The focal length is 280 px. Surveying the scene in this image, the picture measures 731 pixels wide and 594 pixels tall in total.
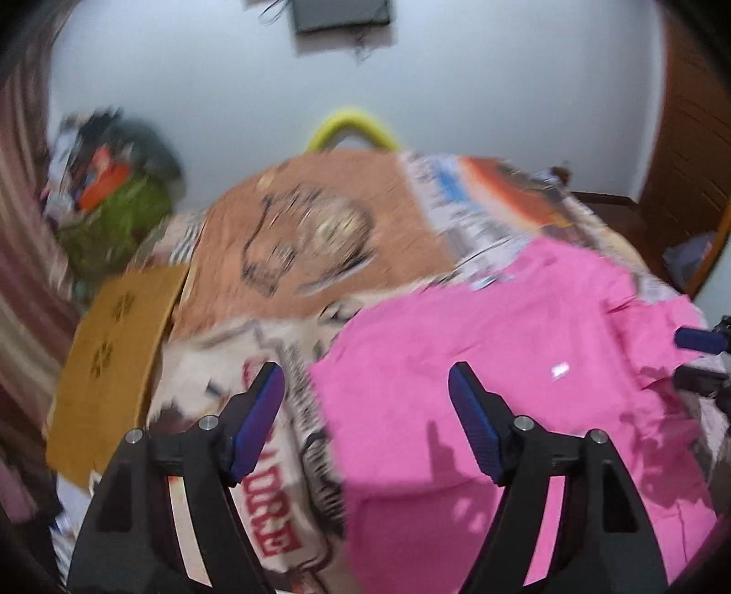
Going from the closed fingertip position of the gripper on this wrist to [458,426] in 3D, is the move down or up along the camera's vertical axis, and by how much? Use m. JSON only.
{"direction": "down", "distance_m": 0.060}

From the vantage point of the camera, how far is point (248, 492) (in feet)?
0.555

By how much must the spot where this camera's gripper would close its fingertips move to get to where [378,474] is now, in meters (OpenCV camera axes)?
(0.008, 0.093, 0.039)

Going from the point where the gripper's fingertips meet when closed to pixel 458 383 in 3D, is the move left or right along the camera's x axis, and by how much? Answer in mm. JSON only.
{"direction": "right", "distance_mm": 35}

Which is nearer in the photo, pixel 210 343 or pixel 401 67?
pixel 210 343

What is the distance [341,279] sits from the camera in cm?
39.3

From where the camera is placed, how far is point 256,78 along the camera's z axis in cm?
86.8

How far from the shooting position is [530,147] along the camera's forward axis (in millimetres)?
1181

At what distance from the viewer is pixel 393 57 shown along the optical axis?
865mm

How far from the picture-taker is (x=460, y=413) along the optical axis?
9.7cm

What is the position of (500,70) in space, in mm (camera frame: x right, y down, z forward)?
(621, -1038, 880)

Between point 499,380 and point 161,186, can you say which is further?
point 161,186

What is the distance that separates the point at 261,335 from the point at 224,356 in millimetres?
58

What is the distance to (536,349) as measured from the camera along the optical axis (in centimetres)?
20.9

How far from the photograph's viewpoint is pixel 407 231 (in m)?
0.404

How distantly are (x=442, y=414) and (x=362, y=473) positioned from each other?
74mm

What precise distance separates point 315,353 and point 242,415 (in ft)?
0.777

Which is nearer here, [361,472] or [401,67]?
[361,472]

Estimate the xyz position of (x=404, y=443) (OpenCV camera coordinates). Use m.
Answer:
(0.027, 0.109, 0.184)

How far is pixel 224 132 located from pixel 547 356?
140.9 cm

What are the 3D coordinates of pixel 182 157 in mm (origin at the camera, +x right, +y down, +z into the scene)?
(-923, -683, 1056)

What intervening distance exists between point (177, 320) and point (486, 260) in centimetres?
43.6

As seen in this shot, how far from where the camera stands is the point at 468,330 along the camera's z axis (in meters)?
0.248

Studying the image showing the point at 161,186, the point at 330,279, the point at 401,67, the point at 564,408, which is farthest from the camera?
the point at 161,186

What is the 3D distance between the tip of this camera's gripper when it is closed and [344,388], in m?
0.119

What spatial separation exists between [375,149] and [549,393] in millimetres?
1267

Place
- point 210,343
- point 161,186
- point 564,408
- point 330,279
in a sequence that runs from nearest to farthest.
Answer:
point 564,408
point 210,343
point 330,279
point 161,186
